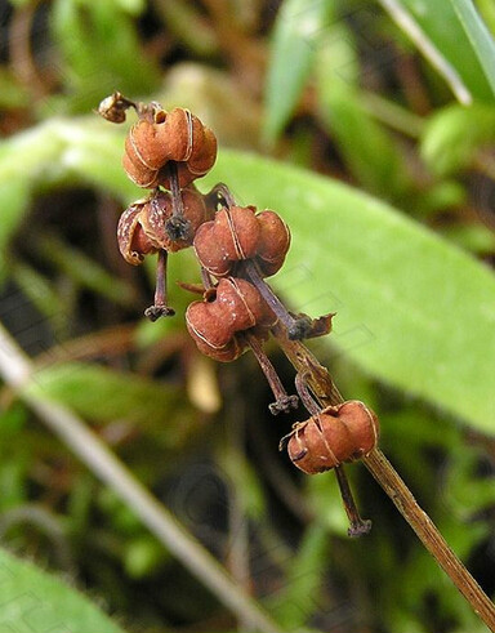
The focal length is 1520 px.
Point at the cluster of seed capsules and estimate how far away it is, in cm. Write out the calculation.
Location: (224, 268)
Endpoints: (116, 93), (343, 462)
Apparent size = √((343 - 116)² + (462 - 93)²) = 433 px
Actual size ≈ 2.4 cm
Depth = focal length · actual size / apparent size = 1520 · 2.4 / 433 = 8.4 cm
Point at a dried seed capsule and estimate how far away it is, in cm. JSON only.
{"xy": [333, 437], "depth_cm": 8.4}
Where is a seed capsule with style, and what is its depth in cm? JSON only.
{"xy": [242, 241], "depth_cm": 8.5}
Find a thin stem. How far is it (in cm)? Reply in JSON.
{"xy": [272, 379], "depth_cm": 8.6}
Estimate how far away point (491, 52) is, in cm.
10.9
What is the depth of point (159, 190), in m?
0.09
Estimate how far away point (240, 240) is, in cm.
8.5
